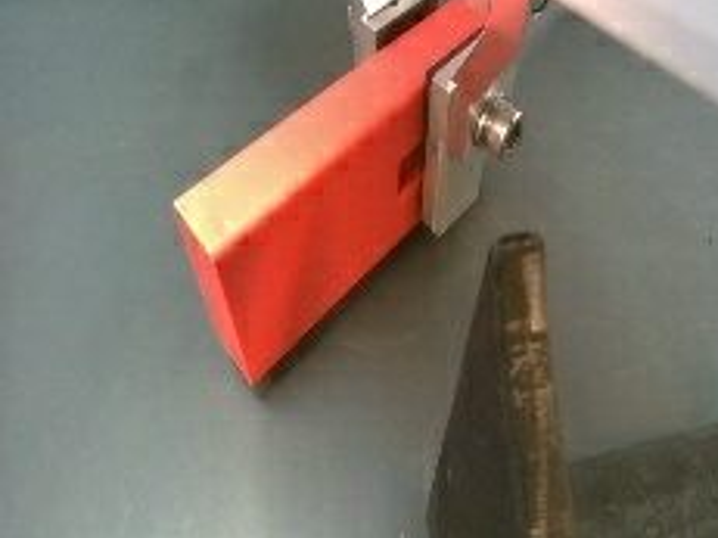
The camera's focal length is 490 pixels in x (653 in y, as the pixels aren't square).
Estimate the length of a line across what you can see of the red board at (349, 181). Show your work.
Physical span ≈ 4.6 cm
Edge pixels: (289, 119), (403, 237)
Apparent span = √((403 - 289)² + (237 - 119)²) = 164 px
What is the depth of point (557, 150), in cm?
17.7
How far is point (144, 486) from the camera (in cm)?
11.6
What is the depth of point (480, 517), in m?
0.071
